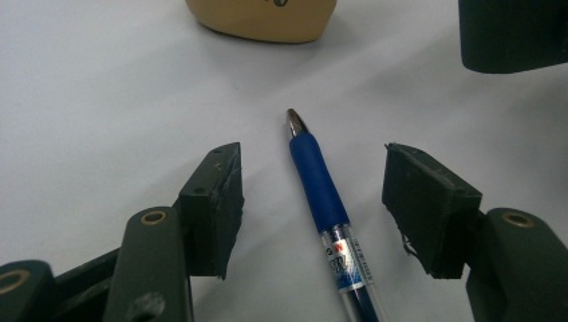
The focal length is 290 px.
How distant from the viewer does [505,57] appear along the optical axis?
2.86 inches

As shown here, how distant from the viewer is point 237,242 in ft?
0.334

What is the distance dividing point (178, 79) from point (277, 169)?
0.218 ft

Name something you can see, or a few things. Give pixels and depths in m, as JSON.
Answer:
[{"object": "blue pen", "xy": [320, 195], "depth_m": 0.105}]

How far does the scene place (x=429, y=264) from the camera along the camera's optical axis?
0.073 meters

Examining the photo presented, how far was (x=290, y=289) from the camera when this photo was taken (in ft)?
0.314

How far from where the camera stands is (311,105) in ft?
0.455

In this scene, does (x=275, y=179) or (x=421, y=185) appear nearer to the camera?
(x=421, y=185)

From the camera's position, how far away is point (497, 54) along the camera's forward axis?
0.238 ft

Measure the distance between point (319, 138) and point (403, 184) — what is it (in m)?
0.050

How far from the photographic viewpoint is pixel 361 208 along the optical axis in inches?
4.47

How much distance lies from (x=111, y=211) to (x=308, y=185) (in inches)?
2.80

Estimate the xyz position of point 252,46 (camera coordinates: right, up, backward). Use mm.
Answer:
(-17, 62, -156)

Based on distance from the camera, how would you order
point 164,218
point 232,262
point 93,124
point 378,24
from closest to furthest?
point 164,218 → point 232,262 → point 93,124 → point 378,24

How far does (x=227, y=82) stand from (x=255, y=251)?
0.268 ft

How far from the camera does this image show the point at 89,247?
96 mm

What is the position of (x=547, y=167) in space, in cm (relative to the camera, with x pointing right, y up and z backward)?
(12.2, -0.3, -13.4)

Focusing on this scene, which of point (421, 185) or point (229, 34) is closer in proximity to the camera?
point (421, 185)
